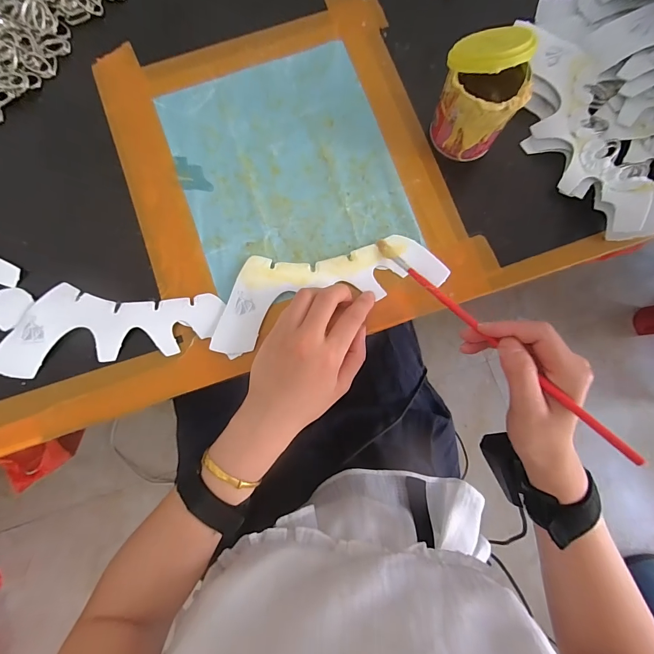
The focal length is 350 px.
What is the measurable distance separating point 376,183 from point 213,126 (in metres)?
0.177

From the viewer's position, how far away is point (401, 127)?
354mm

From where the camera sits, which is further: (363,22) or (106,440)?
(106,440)

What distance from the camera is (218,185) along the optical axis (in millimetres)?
347

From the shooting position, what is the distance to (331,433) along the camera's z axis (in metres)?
0.501

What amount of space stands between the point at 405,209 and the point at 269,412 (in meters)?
0.228

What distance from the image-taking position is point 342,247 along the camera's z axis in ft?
1.098

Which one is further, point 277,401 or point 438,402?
point 438,402

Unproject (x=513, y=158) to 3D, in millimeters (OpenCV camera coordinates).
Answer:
(191, -173, 360)

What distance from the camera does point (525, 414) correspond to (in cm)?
24.9

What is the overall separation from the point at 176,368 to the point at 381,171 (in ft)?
0.893

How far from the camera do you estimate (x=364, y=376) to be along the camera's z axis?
1.709 ft

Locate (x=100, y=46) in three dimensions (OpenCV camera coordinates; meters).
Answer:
(-0.244, -0.303, 0.378)

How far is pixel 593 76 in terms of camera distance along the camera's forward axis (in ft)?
1.119

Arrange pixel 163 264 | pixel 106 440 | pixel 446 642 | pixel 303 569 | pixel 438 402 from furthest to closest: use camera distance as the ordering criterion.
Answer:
pixel 106 440 > pixel 438 402 > pixel 163 264 > pixel 303 569 > pixel 446 642

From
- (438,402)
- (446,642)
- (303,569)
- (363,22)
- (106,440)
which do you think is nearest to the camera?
(446,642)

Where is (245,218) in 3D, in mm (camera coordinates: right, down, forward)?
(-79, -105, 340)

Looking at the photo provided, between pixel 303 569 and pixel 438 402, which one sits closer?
pixel 303 569

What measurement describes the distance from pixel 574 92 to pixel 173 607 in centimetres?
59.7

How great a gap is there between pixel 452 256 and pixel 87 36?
0.454 metres

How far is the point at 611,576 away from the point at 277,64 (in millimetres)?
564

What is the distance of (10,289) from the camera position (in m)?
0.325

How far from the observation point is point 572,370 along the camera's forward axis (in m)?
0.246
